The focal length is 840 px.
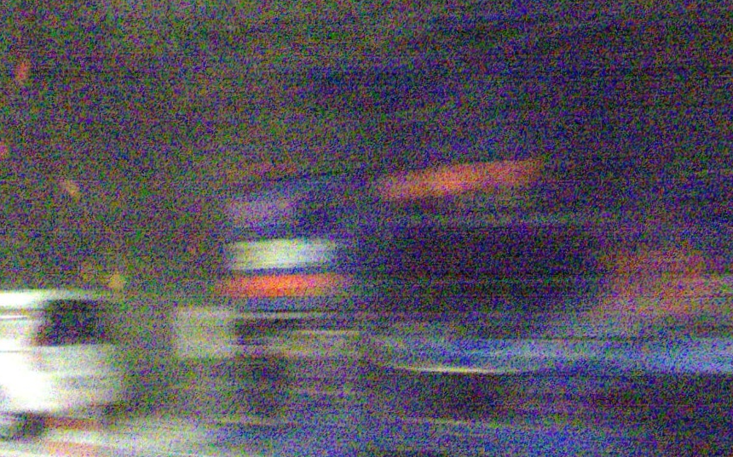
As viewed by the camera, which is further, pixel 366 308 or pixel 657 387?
pixel 366 308

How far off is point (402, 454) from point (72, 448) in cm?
360

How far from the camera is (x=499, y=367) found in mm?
7764

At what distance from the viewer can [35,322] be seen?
10.2m

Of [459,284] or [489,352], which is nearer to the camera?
[489,352]

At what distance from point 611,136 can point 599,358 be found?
327 cm

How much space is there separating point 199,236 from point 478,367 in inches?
254

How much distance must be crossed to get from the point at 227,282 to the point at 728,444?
7.39 meters

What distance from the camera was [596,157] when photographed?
8.89 metres

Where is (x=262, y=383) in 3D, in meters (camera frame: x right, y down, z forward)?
(-1.14, 1.62, 8.95)

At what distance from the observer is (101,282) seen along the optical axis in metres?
14.1

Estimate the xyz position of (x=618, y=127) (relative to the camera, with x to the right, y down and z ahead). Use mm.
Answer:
(2802, -1073, 9710)

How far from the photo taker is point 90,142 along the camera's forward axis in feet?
43.4

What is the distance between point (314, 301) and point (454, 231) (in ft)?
5.62

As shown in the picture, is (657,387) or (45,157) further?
(45,157)

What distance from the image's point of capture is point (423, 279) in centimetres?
944

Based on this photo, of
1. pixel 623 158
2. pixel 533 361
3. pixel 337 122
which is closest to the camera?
pixel 533 361

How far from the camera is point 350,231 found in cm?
869

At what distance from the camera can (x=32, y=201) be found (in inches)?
569

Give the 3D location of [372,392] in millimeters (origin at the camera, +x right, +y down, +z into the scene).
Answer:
(53, 1630, 8515)

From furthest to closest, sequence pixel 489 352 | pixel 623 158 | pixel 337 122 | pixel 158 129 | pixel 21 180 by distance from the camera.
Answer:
pixel 21 180
pixel 158 129
pixel 337 122
pixel 623 158
pixel 489 352

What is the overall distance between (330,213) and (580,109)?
274 cm

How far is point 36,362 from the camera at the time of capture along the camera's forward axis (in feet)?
33.1
